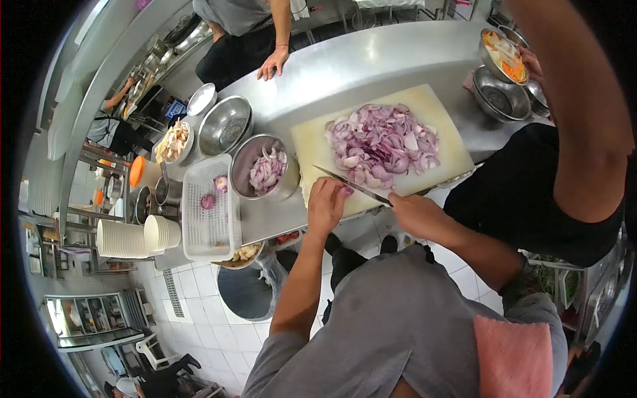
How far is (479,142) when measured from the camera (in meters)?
0.51

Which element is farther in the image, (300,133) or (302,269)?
(300,133)

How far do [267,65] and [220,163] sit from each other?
1.477 ft

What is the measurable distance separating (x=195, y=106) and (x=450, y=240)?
1.07 metres

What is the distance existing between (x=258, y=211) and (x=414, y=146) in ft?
1.64

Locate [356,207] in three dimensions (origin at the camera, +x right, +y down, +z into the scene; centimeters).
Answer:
(6.6, 1.7, 53.3)

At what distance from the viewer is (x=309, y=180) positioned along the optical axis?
554 mm

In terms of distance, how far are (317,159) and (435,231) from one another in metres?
0.36

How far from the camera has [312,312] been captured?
0.39 metres

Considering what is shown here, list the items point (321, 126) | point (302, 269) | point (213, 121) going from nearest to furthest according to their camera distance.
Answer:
point (302, 269), point (321, 126), point (213, 121)

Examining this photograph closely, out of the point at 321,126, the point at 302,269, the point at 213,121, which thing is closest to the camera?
the point at 302,269

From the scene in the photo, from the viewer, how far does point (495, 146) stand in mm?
481

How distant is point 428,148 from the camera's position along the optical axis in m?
0.48

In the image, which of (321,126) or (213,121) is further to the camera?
(213,121)

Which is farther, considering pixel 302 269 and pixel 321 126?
pixel 321 126

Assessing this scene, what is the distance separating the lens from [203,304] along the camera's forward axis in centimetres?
165.6

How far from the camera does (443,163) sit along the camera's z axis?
480mm

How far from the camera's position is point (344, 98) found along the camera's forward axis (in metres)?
0.62

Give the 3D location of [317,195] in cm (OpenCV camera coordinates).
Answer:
(-3.1, -1.3, 46.3)

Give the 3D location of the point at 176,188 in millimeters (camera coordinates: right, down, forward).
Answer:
(-656, -52, 680)

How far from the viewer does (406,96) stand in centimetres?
53.1

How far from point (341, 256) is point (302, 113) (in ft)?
1.98

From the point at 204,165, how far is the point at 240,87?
42.7 cm
